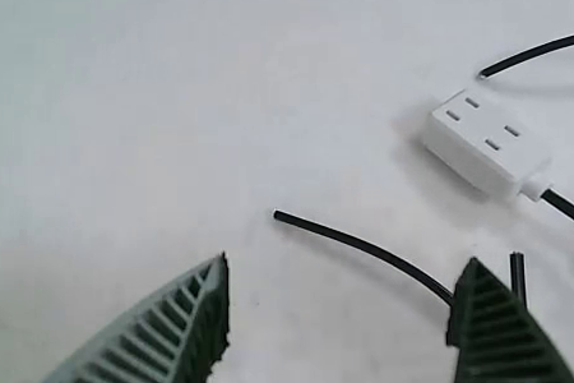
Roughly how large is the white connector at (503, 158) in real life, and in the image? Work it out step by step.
True size ≈ 5.4 cm
Edges: (438, 108), (543, 190)
Size in the image = √((543 - 438)² + (190 - 108)²) = 133 px
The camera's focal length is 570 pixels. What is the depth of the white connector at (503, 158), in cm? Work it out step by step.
Depth = focal length × true size / size in the image = 570 × 5.4 / 133 = 23.1 cm
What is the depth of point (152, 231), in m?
0.249
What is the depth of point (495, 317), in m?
0.103
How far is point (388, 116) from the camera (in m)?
0.280
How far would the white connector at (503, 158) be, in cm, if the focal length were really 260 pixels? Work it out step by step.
Depth = focal length × true size / size in the image = 260 × 5.4 / 133 = 10.6 cm
